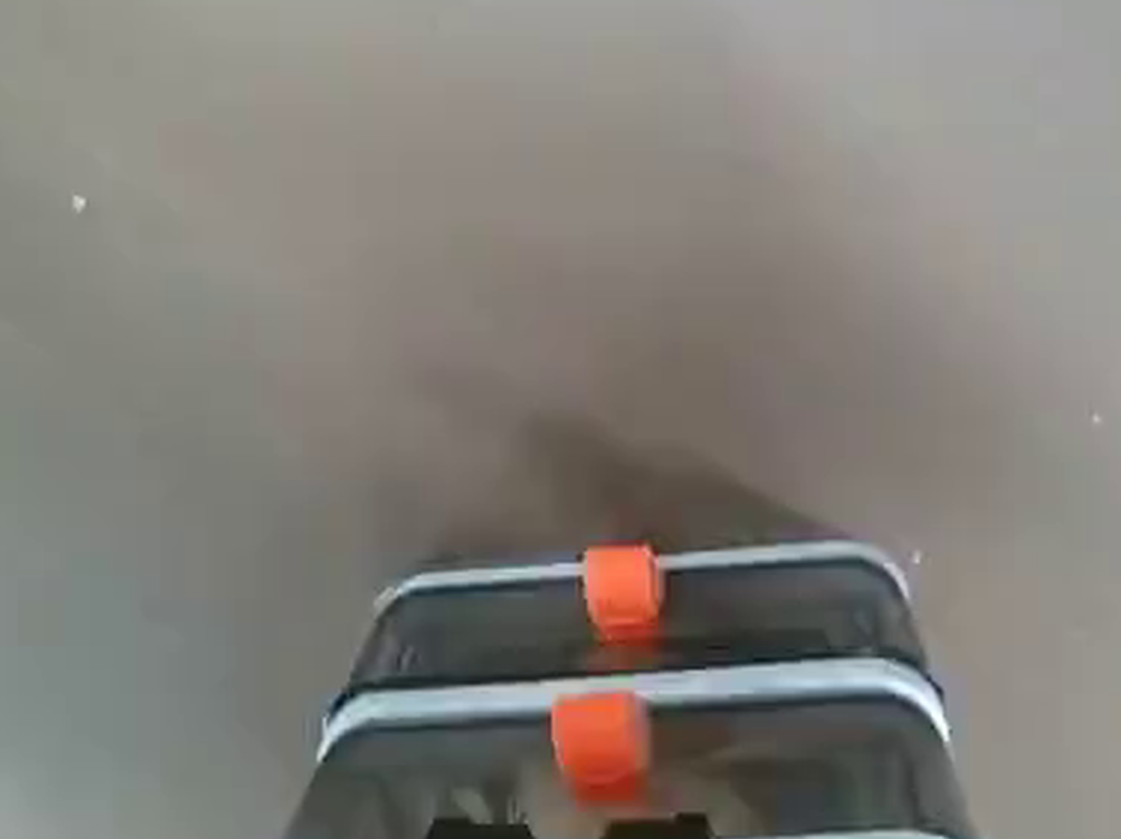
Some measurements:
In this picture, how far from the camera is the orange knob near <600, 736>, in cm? approx. 21 cm
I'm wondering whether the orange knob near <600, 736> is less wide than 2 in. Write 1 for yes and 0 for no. 1
